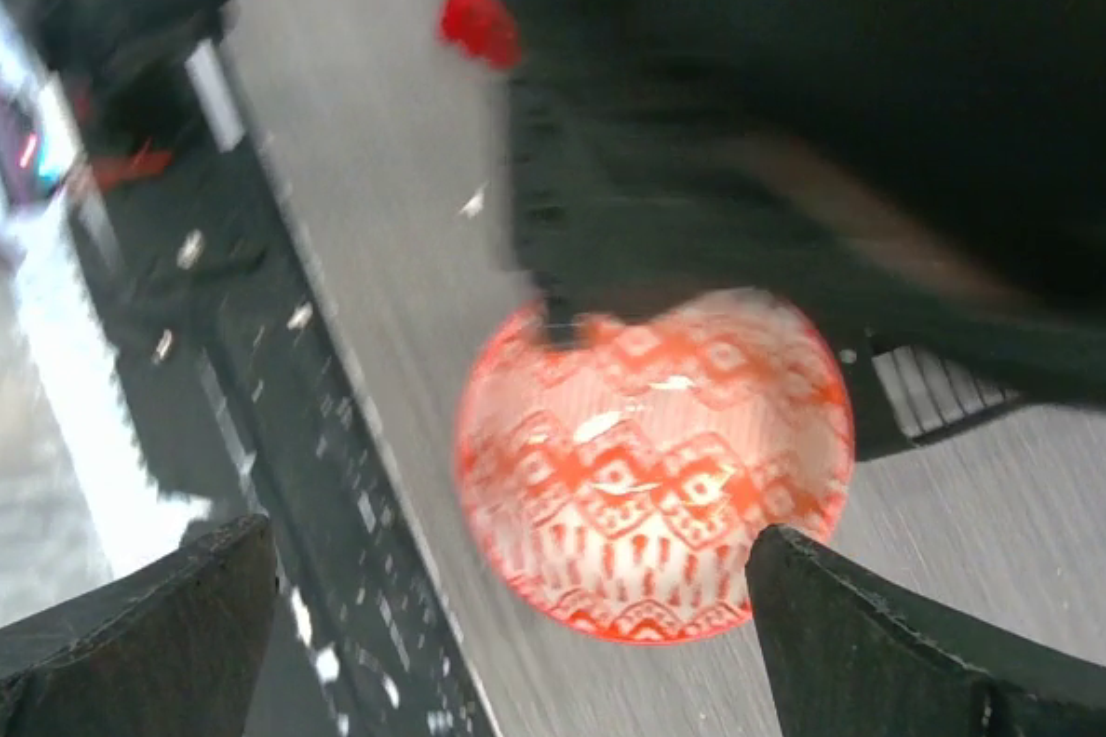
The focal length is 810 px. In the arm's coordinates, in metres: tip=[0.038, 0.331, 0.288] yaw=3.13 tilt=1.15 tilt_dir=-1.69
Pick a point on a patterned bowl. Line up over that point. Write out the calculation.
Patterned bowl: at (654, 442)
Where the gripper would land: (397, 619)
Error right in the picture: about 0.073 m
Error up in the picture: about 0.052 m
Picture right, in the arm's axes = (cos(yaw), sin(yaw)) = (cos(3.13), sin(3.13)) = (-1.000, 0.012)
Picture up, in the arm's axes = (-sin(yaw), cos(yaw)) = (-0.012, -1.000)
Move = error right * picture right + error up * picture up = 0.073 * (-1.000, 0.012) + 0.052 * (-0.012, -1.000) = (-0.074, -0.051) m
New position = tip + move = (0.038, 0.331) + (-0.074, -0.051) = (-0.036, 0.280) m
Distance to move = sqrt((-0.074)^2 + (-0.051)^2) = 0.090 m
Already lined up (within 0.02 m)? 0.090 >= 0.02, so no
